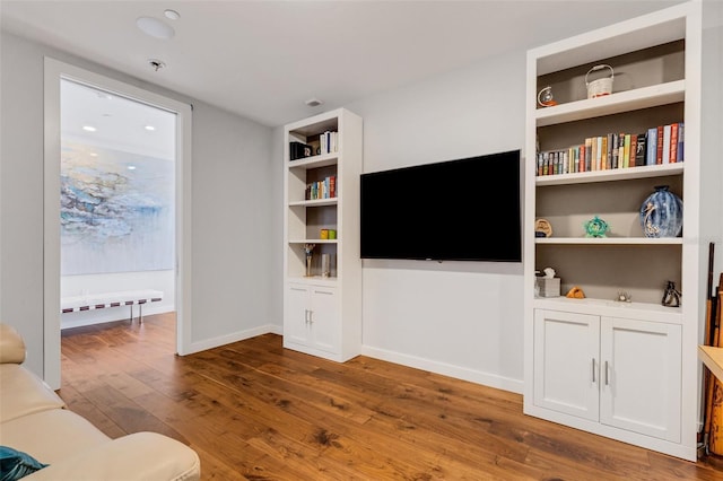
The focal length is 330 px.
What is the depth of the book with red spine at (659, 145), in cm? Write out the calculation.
Edges: (660, 126), (658, 164)
Actual size ~ 22.8 cm
Apparent size = sqrt((660 - 658)**2 + (164 - 126)**2) = 38 px
Distance from the camera = focal length * actual size / apparent size = 330 * 22.8 / 38 = 198.0 cm
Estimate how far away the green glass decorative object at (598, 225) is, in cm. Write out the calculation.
Edges: (583, 226), (609, 226)
Actual size ~ 16.9 cm
Apparent size = 609 - 583 = 26 px
Distance from the camera = focal length * actual size / apparent size = 330 * 16.9 / 26 = 214.5 cm
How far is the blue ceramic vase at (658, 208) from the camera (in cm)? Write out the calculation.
Edges: (660, 186), (660, 238)
Actual size ~ 31.0 cm
Apparent size = 238 - 186 = 52 px
Distance from the camera = focal length * actual size / apparent size = 330 * 31.0 / 52 = 196.7 cm
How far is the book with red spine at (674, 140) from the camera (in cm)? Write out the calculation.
Edges: (674, 123), (672, 162)
Actual size ~ 22.9 cm
Apparent size = sqrt((674 - 672)**2 + (162 - 123)**2) = 39 px
Distance from the camera = focal length * actual size / apparent size = 330 * 22.9 / 39 = 193.8 cm
